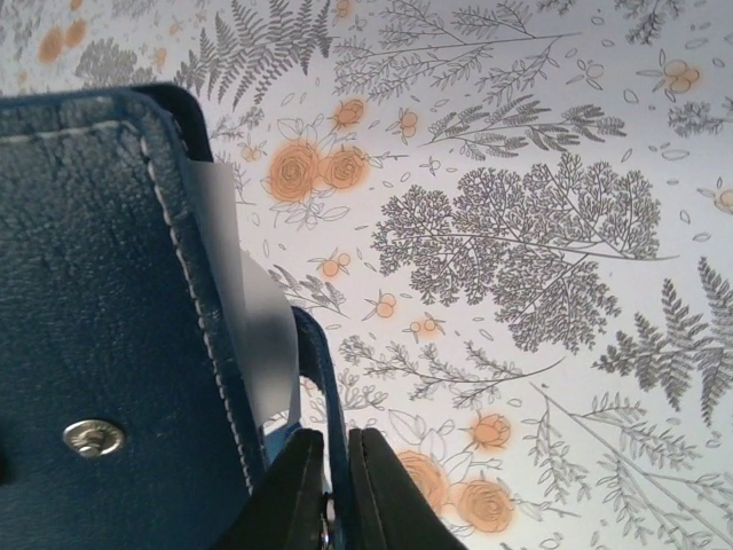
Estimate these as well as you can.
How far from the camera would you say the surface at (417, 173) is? The depth is 12.2 in.
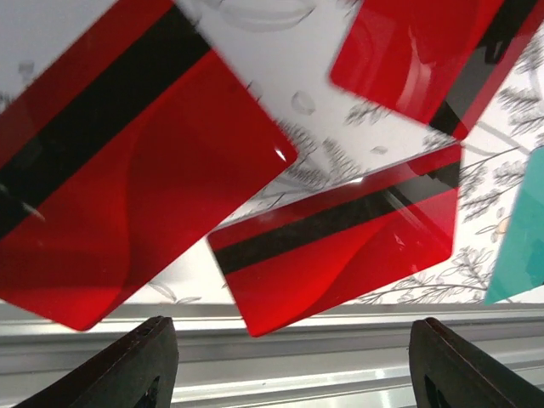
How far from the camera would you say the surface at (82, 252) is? The depth is 3.9 in.
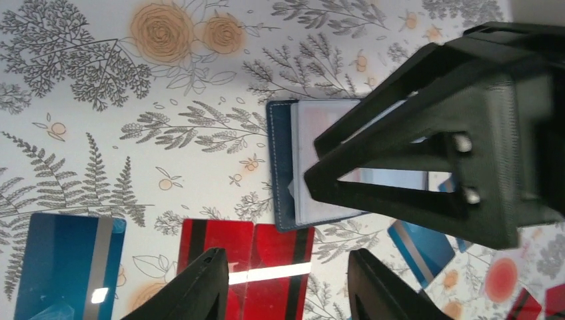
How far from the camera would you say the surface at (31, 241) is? The depth is 7.1 in.
